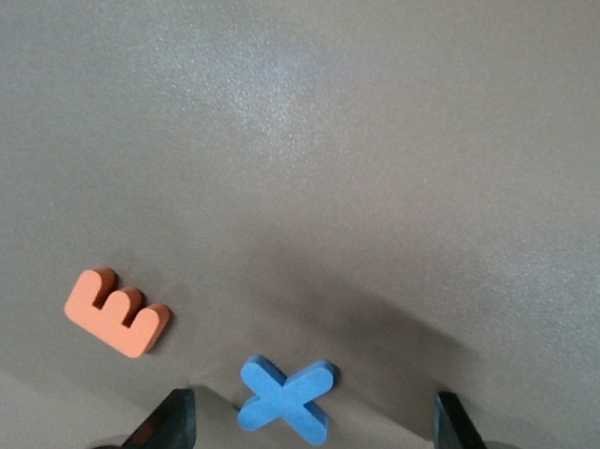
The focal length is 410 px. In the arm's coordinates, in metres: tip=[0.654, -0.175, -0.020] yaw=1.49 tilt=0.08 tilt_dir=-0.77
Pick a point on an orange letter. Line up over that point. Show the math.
Orange letter: pixel (103, 315)
Going straight down, the gripper lands at: (315, 411)
Offset right in the image ≈ -0.070 m
Offset up in the image ≈ 0.047 m
Image right, in the arm's axes = (cos(yaw), sin(yaw)) = (cos(1.49), sin(1.49)) = (0.081, 0.997)
Image up, in the arm's axes = (-sin(yaw), cos(yaw)) = (-0.997, 0.081)
Move = offset right * image right + offset up * image up = -0.070 * (0.081, 0.997) + 0.047 * (-0.997, 0.081) = (-0.053, -0.066) m
Goal = tip + move = (0.654, -0.175) + (-0.053, -0.066) = (0.601, -0.241) m
Distance to move = sqrt((-0.053)^2 + (-0.066)^2) = 0.085 m
Lined up already (within 0.02 m)? 0.085 >= 0.02, so no
